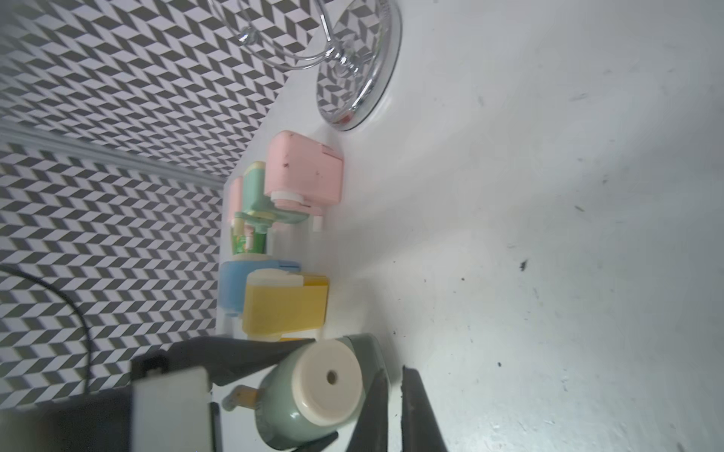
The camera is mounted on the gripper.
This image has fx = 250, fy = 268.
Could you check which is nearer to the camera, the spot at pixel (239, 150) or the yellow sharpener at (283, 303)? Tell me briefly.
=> The yellow sharpener at (283, 303), by the look of it.
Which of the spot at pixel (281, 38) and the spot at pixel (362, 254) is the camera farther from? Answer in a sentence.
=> The spot at pixel (281, 38), it's more distant.
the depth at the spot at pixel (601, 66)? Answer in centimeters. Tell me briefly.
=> Around 14.2 cm.
